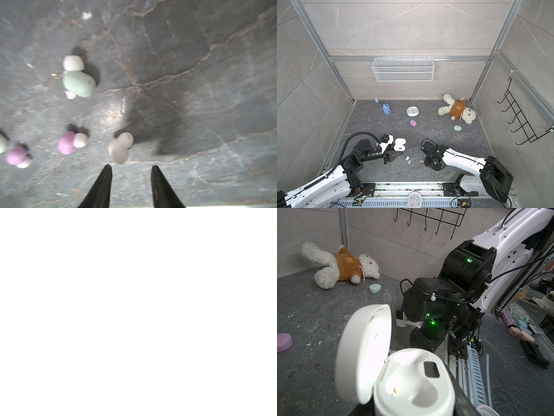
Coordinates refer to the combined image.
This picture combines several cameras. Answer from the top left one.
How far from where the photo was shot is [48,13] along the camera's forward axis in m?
0.07

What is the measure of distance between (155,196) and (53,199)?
18.9 cm

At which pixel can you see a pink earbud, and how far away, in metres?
(67, 143), 0.099 metres

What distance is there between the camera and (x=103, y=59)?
7.9 cm

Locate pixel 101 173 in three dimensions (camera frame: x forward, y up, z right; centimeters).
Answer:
(8.0, -4.5, -2.6)

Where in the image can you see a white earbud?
(120,148)

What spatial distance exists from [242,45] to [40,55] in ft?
0.43

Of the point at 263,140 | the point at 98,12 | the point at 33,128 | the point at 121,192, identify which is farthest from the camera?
the point at 121,192

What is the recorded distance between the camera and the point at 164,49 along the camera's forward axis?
0.240 ft

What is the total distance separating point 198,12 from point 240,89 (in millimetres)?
51

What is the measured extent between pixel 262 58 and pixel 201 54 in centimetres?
3.2

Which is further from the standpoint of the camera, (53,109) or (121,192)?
(121,192)

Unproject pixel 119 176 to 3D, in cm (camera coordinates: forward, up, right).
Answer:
(12.8, -7.6, -2.1)

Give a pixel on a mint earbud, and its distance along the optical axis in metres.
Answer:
(78,84), 0.074 metres

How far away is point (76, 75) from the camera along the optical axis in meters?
0.07

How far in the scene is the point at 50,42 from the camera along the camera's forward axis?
3.10 inches

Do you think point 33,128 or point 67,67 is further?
point 33,128

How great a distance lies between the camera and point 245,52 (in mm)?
70

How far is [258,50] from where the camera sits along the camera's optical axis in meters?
0.07

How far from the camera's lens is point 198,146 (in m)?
0.10
